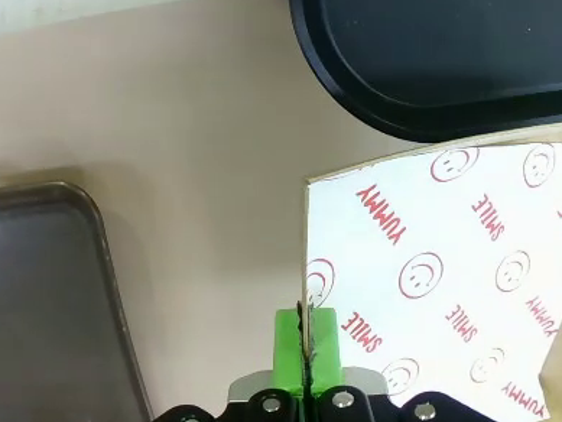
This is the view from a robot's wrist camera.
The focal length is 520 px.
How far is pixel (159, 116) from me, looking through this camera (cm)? 33.9 cm
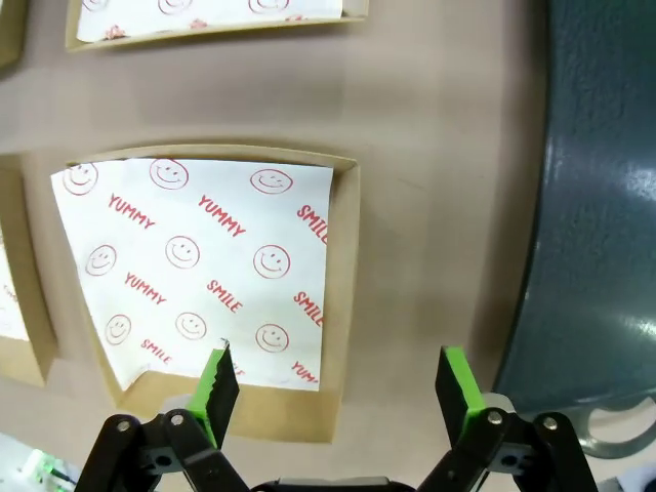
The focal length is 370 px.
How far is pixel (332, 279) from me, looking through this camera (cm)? 18.1 cm
